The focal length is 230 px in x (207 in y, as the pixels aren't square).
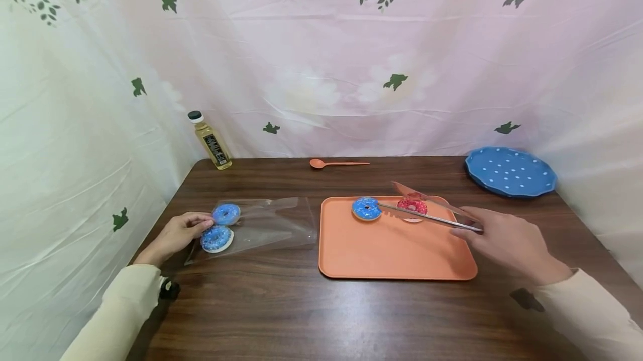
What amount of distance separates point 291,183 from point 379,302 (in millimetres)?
382

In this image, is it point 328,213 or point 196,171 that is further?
point 196,171

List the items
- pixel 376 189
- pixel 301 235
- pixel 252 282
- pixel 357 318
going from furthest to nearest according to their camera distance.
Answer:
pixel 376 189, pixel 301 235, pixel 252 282, pixel 357 318

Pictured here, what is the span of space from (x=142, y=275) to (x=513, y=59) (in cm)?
82.9

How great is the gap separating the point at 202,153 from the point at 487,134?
86.5 cm

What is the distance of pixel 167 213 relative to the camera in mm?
605

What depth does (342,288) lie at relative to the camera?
0.444 metres

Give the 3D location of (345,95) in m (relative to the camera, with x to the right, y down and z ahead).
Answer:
(0.065, -0.226, 0.555)

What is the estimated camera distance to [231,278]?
1.552 feet

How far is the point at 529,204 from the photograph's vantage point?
56.5cm

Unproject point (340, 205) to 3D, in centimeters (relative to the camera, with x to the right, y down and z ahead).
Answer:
(5.7, 6.8, 57.0)

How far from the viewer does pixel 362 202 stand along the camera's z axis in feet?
1.782

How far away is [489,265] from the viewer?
439 millimetres

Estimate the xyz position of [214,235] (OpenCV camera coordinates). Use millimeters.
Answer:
(-230, 137, 514)

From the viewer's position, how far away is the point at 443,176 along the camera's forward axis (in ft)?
2.075

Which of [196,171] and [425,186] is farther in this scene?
[196,171]

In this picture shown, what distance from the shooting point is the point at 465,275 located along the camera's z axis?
1.423 ft

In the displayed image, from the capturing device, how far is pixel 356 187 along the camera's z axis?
2.020 feet

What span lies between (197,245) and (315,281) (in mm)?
276

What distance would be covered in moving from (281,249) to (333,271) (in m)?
0.125

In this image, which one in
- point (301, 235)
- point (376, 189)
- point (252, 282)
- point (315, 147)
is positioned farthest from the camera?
point (315, 147)

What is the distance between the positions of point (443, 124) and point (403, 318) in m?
0.520

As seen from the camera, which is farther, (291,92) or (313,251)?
(291,92)
